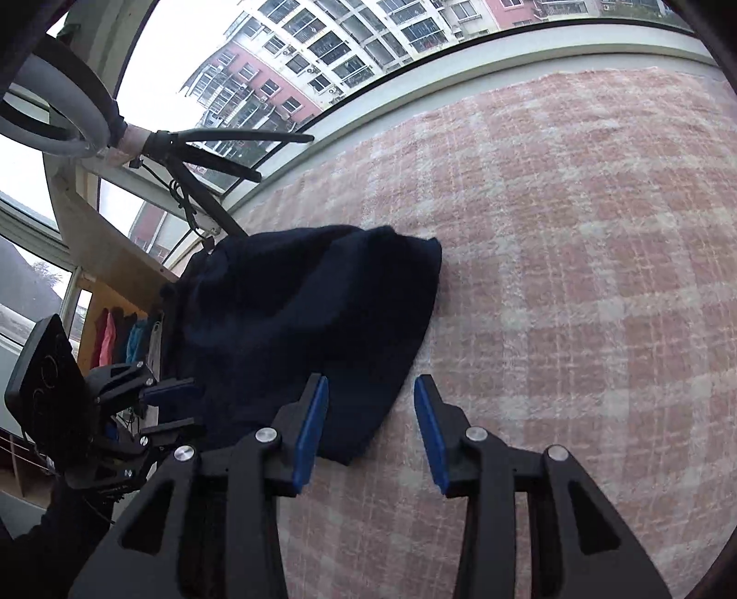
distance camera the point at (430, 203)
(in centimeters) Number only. 16.8
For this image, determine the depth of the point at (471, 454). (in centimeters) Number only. 7.1
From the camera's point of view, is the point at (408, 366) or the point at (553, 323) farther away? point at (408, 366)
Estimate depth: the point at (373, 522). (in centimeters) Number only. 11.9
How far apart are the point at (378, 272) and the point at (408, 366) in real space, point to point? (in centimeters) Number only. 5.3
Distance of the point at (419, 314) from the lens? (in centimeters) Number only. 14.7
